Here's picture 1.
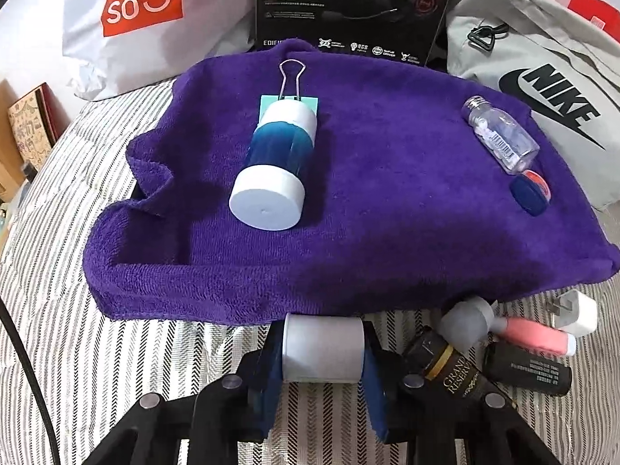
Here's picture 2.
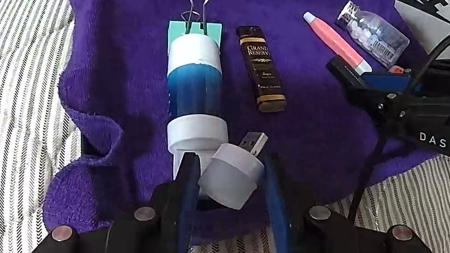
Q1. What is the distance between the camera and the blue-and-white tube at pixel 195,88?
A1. 158 millimetres

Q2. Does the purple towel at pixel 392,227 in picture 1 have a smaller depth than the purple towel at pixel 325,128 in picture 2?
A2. yes

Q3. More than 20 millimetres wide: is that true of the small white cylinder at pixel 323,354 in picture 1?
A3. yes

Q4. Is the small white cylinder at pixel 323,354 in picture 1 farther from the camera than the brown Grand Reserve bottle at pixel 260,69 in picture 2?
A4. no

